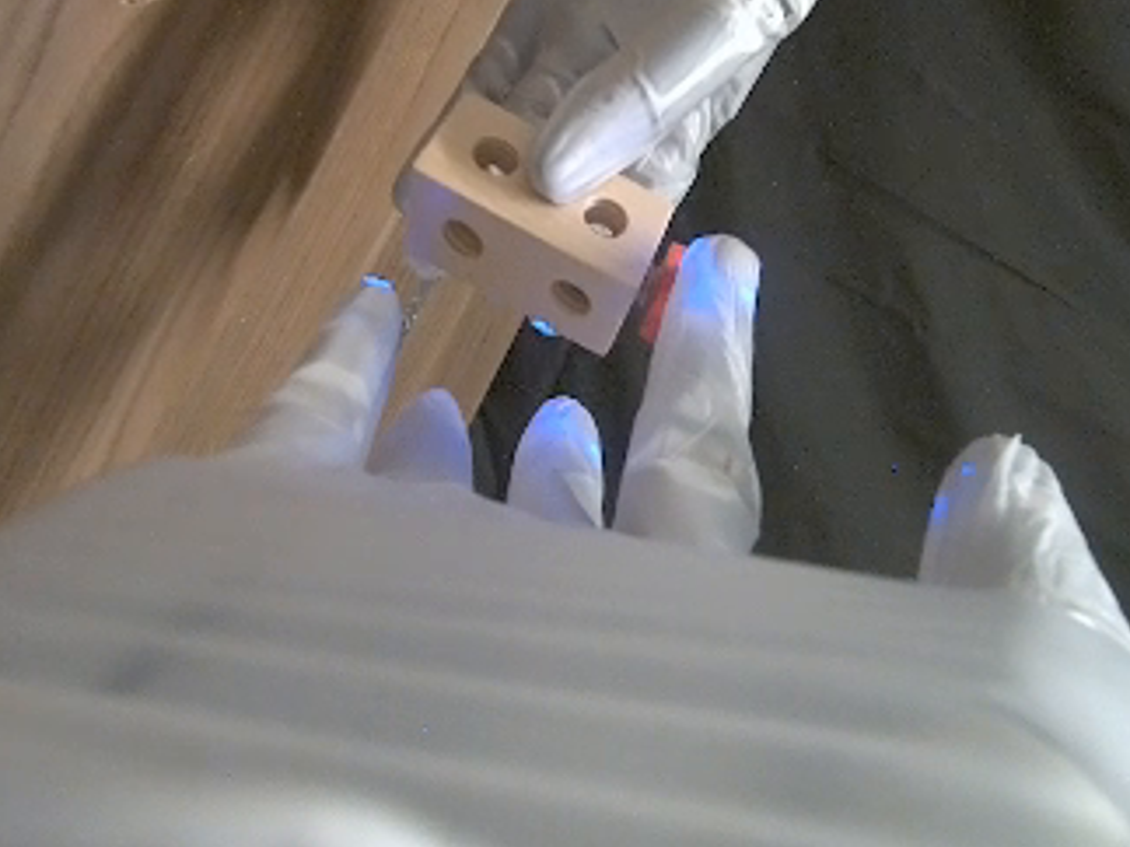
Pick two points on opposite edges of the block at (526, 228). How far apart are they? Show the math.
True size ~ 6.2 cm
Endpoints: (410, 165), (638, 289)
Size in pixels = sqrt((638 - 410)**2 + (289 - 165)**2) = 260 px
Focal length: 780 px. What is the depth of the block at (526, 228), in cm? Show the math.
Depth = focal length * true size / size in pixels = 780 * 6.2 / 260 = 18.6 cm
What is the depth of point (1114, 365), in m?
0.734
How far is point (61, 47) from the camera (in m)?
0.199
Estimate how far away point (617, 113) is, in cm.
19.2
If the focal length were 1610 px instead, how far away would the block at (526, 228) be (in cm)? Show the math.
Depth = focal length * true size / size in pixels = 1610 * 6.2 / 260 = 38.4 cm
